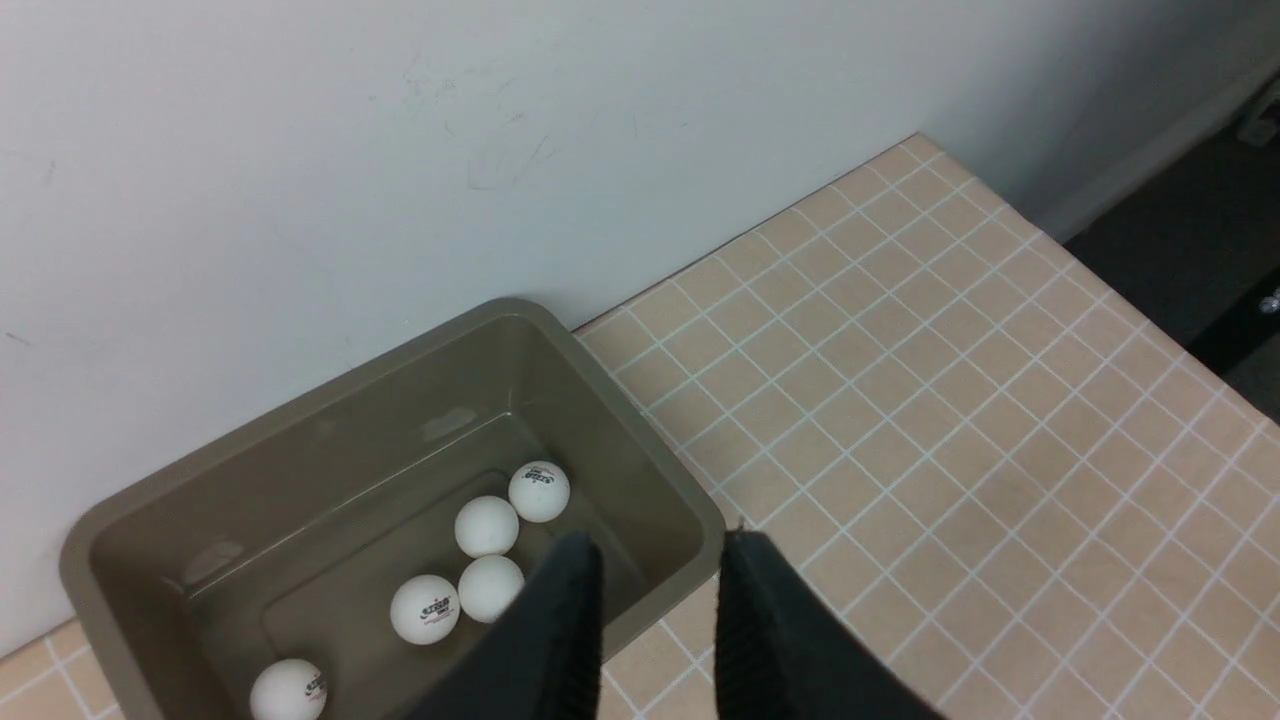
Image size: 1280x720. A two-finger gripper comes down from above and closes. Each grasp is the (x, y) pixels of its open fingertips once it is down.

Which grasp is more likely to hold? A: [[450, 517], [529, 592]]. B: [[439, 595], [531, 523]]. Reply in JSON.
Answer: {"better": "A", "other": "too_narrow"}

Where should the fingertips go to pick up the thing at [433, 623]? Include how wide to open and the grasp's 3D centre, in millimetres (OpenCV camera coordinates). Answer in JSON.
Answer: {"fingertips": [[441, 527], [533, 589]], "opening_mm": 73, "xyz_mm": [-100, 119, 576]}

